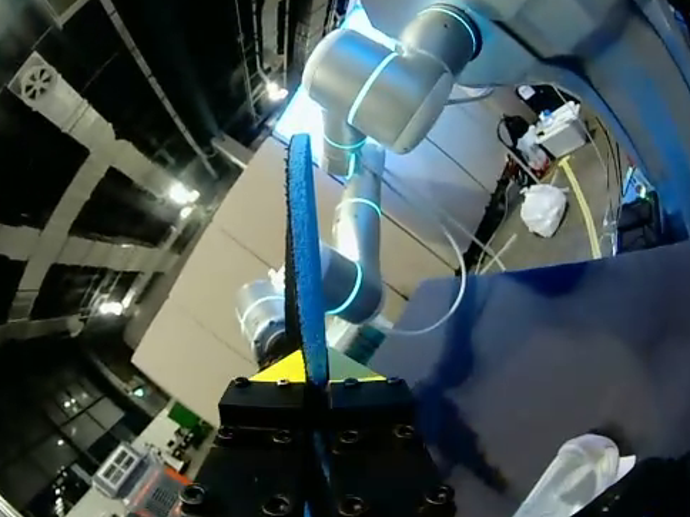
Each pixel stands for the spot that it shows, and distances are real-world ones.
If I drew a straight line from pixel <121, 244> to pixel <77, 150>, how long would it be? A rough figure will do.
approx. 297 cm
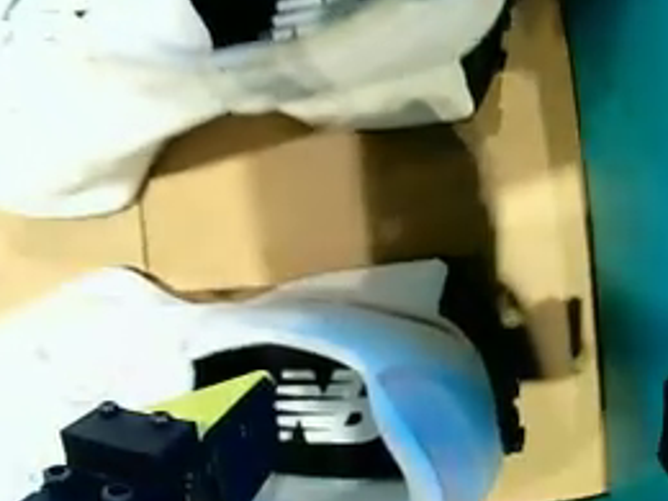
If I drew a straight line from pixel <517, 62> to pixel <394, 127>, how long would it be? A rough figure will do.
approx. 6 cm
